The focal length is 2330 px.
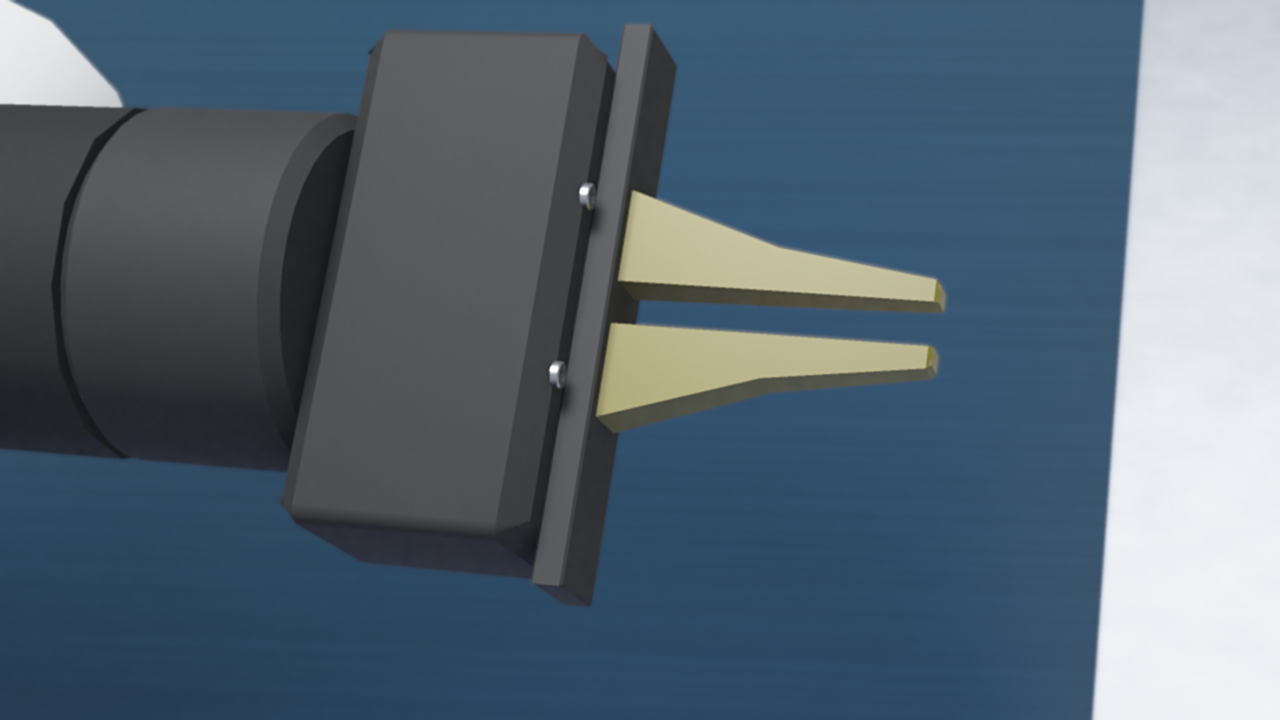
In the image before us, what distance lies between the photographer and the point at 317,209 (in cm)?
42.8

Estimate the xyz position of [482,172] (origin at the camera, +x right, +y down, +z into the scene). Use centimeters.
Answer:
(-2.9, -3.4, 42.5)

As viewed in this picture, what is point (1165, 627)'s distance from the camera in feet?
6.37

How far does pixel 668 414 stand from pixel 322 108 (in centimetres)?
32.8

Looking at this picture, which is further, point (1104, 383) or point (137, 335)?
point (1104, 383)

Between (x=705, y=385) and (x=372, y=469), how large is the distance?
61 mm

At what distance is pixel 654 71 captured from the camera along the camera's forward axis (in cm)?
43.8

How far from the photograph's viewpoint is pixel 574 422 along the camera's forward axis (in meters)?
0.41

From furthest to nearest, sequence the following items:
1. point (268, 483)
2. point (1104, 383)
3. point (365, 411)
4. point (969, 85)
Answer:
point (268, 483) → point (1104, 383) → point (969, 85) → point (365, 411)

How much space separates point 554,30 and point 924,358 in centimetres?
31.9

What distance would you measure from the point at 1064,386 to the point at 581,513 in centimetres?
35.8

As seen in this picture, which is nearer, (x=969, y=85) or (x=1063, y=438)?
(x=969, y=85)

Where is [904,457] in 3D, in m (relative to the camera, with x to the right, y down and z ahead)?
(0.086, 0.032, 0.760)

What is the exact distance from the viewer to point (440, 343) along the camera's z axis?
0.42 metres

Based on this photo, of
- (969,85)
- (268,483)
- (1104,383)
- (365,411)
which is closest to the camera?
(365,411)

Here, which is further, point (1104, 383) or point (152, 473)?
point (152, 473)

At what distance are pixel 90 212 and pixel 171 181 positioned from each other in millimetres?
16

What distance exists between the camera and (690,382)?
1.363ft

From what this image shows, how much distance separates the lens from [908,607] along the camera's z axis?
2.592 ft

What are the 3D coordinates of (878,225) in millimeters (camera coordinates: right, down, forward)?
(74, -42, 720)

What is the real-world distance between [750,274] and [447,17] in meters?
0.31

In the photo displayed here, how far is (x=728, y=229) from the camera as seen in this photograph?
0.42m

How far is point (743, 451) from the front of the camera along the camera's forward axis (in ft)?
2.52
